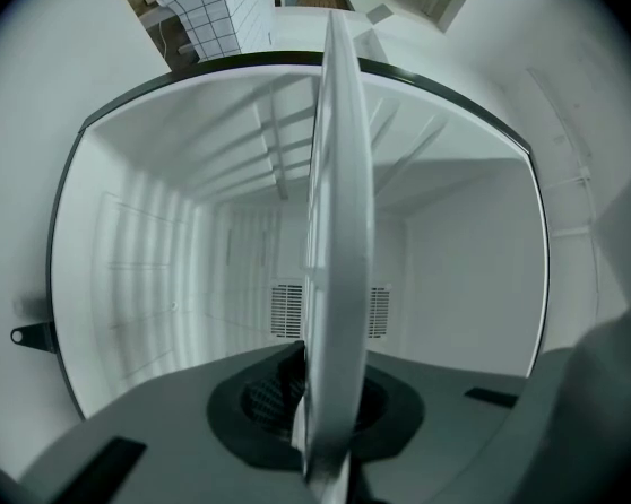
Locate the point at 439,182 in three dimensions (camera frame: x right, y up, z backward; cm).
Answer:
(14.1, 8.0, -16.6)

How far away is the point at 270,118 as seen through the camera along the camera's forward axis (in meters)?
0.103

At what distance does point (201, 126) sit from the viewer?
0.100 m

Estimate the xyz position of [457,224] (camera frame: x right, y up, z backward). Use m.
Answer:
(0.179, 0.036, -0.181)

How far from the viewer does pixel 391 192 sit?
0.680 ft

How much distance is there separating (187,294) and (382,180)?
33.2 centimetres

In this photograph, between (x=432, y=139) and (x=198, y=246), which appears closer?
(x=432, y=139)

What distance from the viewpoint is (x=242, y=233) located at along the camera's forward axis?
10.28 inches

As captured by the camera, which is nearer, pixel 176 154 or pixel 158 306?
pixel 176 154

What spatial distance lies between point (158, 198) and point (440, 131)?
30.6 cm

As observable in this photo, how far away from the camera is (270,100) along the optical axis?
88 mm

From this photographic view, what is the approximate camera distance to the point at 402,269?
11.08 inches

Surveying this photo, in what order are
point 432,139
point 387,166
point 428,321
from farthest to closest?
point 428,321 > point 387,166 > point 432,139

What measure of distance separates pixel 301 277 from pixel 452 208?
23.5 cm

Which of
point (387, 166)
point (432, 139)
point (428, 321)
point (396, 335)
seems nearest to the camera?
point (432, 139)

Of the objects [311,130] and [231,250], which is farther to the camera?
[231,250]

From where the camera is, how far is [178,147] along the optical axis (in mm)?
117

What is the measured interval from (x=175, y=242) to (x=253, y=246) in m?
0.122

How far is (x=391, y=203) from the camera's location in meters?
0.242

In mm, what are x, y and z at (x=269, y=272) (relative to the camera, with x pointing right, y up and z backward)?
(-72, -33, -262)

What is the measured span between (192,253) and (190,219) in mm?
57

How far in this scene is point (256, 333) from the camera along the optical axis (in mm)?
253

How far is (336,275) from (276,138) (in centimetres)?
13.1
